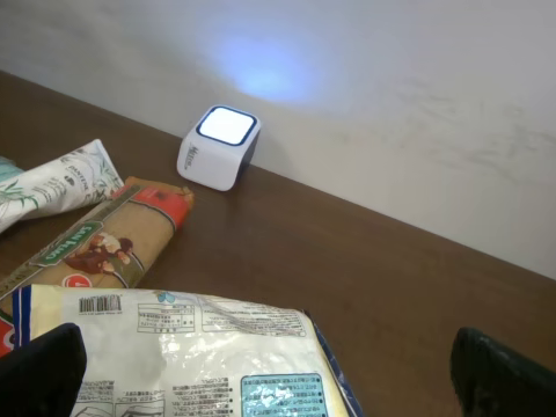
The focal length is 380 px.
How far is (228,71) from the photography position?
0.613 meters

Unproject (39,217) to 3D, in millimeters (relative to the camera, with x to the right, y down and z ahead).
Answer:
(-235, 9, 362)

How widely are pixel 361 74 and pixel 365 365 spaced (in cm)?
40.5

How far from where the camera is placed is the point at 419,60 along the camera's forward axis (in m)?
0.526

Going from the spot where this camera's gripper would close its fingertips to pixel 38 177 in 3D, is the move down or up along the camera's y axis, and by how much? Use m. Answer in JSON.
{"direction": "up", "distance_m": 0.065}

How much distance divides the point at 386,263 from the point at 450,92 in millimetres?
257

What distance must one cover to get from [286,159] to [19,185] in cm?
40.0

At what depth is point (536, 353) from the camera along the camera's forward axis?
41.8 centimetres

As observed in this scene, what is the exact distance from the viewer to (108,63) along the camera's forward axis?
0.673 metres

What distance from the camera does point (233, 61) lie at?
1.982ft

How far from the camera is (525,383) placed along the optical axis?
7.0cm

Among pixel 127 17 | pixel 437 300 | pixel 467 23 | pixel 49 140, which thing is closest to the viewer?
pixel 437 300

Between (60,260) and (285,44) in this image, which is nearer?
(60,260)

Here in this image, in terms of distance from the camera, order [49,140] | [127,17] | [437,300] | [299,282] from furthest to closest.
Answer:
[127,17] → [49,140] → [437,300] → [299,282]

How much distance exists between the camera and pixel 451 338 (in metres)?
0.401

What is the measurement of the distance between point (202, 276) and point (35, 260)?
0.148 meters

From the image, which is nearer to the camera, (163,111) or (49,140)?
(49,140)

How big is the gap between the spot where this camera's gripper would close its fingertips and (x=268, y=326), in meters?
0.206

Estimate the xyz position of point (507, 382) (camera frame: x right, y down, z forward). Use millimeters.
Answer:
(45, 34, 75)

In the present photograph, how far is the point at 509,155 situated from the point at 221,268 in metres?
0.437

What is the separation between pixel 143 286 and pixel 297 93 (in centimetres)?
38.9

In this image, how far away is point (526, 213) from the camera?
1.858 feet

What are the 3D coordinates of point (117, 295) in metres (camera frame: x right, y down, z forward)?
(-0.111, 0.060, 0.256)

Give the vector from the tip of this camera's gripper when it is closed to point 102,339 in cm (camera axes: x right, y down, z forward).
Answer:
(-10.5, 4.6, 13.2)

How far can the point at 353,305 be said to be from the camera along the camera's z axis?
40.4cm

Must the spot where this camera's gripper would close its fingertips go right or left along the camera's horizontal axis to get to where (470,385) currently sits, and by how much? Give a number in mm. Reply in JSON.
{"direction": "right", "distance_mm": 48}

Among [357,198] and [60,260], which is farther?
[357,198]
